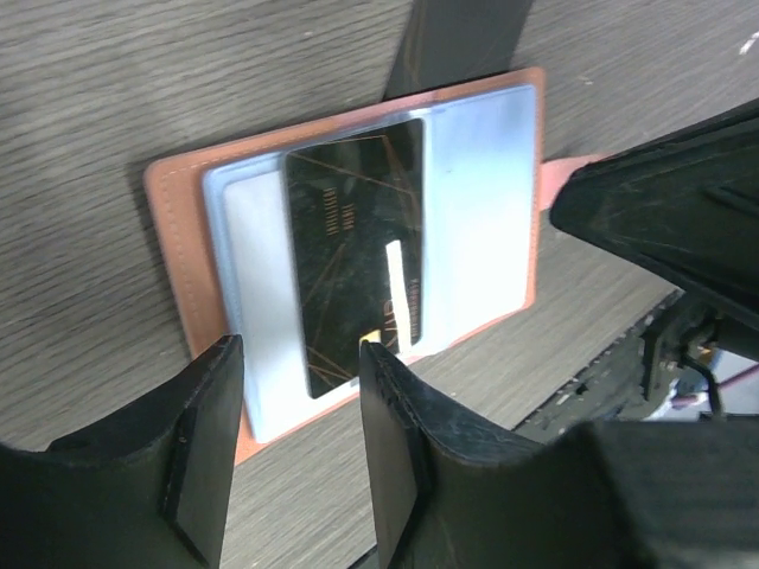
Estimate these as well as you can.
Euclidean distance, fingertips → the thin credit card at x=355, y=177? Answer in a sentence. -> Measured at the fingertips, my distance to the thin credit card is 5 centimeters.
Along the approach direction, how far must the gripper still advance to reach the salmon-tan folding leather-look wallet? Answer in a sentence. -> The gripper's remaining advance to be level with the salmon-tan folding leather-look wallet is 2 centimeters.
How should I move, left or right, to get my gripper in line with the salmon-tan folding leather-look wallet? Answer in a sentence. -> Relative to the end effector, the salmon-tan folding leather-look wallet falls on the left.
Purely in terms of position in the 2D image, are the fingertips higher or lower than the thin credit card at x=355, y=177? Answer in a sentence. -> The fingertips are lower in the 2D image.
